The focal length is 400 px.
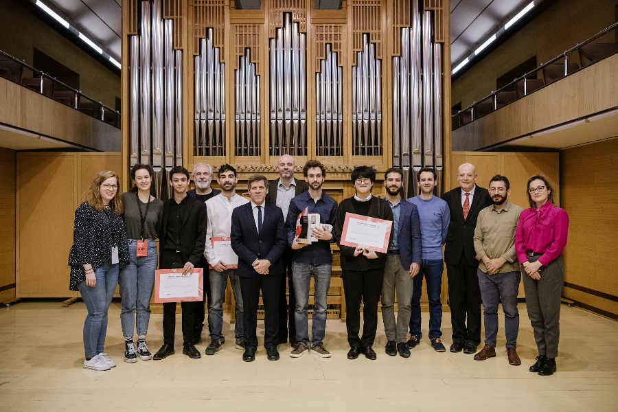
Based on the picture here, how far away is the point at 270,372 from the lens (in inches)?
128

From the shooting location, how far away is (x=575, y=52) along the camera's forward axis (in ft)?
21.1

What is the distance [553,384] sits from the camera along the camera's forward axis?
305cm

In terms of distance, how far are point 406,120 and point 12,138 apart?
5087 mm

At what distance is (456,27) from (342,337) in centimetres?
701

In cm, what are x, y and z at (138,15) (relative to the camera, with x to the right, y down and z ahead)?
(-226, -253, 524)

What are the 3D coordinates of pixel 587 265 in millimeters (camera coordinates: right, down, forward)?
(3909, 834, 5547)

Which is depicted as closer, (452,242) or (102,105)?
(452,242)

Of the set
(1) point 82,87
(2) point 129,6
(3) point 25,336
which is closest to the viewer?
(3) point 25,336

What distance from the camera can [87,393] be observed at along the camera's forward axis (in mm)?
2908

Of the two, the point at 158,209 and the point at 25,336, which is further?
the point at 25,336

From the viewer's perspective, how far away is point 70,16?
24.4 ft

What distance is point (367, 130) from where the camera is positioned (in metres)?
5.21

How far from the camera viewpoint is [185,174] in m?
3.49

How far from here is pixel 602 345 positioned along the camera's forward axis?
157 inches

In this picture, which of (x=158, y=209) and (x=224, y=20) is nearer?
(x=158, y=209)

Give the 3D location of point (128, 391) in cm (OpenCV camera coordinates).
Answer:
(-133, 137, 292)

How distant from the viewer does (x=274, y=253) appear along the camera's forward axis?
3.41 metres

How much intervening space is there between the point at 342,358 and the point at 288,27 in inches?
162

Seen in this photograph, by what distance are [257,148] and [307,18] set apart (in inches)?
72.0

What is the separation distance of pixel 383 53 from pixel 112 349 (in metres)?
4.68

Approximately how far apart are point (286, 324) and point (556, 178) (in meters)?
4.60

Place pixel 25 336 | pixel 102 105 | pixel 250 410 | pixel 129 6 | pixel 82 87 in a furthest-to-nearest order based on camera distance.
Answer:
pixel 82 87, pixel 102 105, pixel 129 6, pixel 25 336, pixel 250 410
